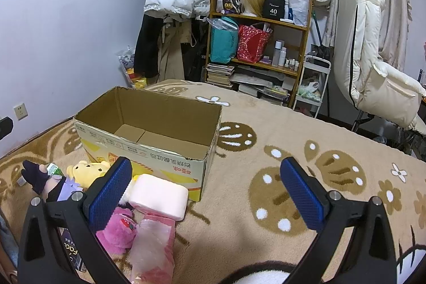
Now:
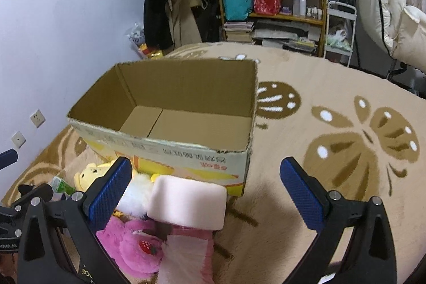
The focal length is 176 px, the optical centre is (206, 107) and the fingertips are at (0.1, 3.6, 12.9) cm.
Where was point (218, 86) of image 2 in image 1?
[191, 120]
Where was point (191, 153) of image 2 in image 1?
[169, 158]
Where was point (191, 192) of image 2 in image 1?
[163, 188]
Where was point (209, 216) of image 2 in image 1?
[174, 208]
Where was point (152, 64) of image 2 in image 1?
[144, 93]
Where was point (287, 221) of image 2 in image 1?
[233, 224]
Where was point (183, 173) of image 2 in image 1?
[159, 175]
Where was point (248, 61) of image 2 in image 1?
[217, 105]
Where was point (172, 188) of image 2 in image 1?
[149, 184]
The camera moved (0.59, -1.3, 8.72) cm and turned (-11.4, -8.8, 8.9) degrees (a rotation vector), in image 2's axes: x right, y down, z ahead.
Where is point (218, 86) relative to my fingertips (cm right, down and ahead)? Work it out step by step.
In image 1: (191, 120)
Lens distortion: small
Corrected for the turn = (191, 120) rotated by (11.4, 8.8, -8.9) degrees = (218, 85)
Disparity in y = 85 - 86 = -1 px, too small to triangulate
Depth by eye: about 26.3 cm
Right of the camera = (x - centre x) * depth / focal length = (218 - 206) * 26.3 / 176 = 1.8 cm
Down from the camera = (y - centre y) * depth / focal length = (86 - 107) * 26.3 / 176 = -3.1 cm
Offset = (right, down, depth) - fingertips = (1.8, -3.1, 26.3) - (0.1, 3.6, 12.9) = (1.7, -6.7, 13.4) cm
If I closed now, would that point be between the fingertips? no
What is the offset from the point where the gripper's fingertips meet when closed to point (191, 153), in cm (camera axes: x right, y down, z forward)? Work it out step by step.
In image 1: (169, 158)
Lens distortion: too large to triangulate
Depth by eye: about 14.2 cm
Right of the camera = (x - centre x) * depth / focal length = (191 - 206) * 14.2 / 176 = -1.2 cm
Down from the camera = (y - centre y) * depth / focal length = (153 - 107) * 14.2 / 176 = 3.7 cm
Offset = (right, down, depth) - fingertips = (-1.2, 3.7, 14.2) - (0.1, 3.6, 12.9) = (-1.3, 0.1, 1.3) cm
If I closed now, would that point be between the fingertips? maybe
